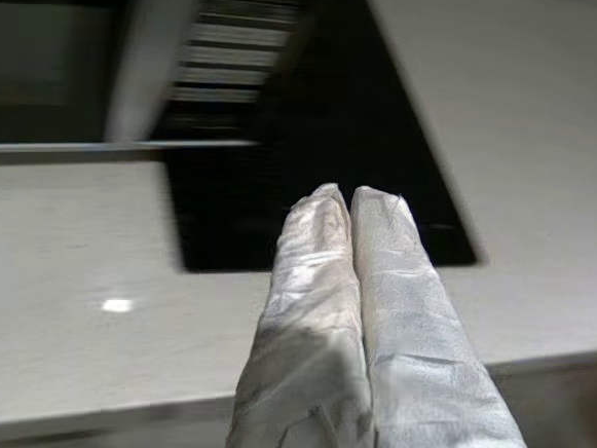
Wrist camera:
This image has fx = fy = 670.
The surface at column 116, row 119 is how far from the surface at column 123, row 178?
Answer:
roughly 64 mm
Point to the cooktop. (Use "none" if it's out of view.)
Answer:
column 343, row 131
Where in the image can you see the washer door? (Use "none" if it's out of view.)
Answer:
none
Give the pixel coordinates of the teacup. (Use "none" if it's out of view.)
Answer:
none
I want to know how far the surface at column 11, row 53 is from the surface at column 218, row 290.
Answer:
roughly 218 mm
